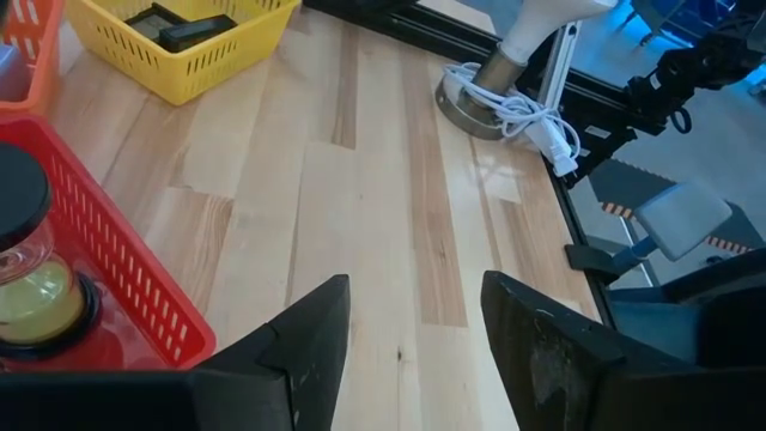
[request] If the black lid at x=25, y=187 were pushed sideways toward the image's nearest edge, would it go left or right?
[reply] left
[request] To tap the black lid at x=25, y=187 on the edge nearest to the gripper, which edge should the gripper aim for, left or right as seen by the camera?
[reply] right
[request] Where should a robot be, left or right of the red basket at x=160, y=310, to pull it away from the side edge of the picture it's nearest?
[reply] right
